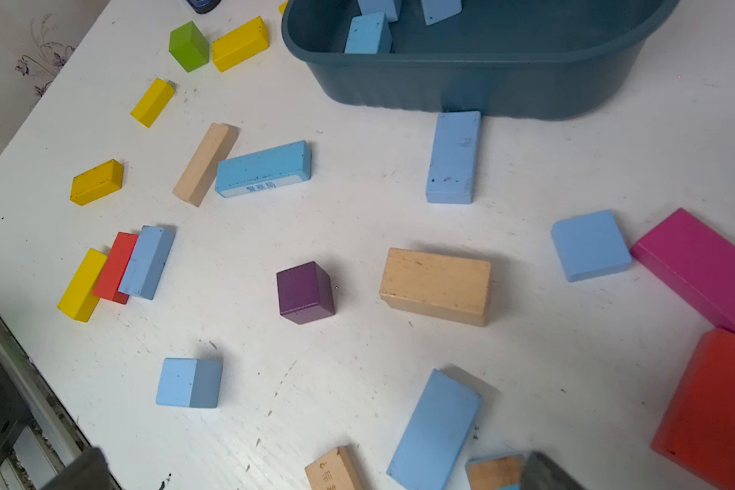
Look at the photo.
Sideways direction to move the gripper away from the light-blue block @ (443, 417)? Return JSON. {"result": "left"}
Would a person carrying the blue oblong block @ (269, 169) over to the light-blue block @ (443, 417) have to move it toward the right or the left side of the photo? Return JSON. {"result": "right"}
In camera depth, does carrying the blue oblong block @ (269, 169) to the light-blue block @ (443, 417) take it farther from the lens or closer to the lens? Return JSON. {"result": "closer"}
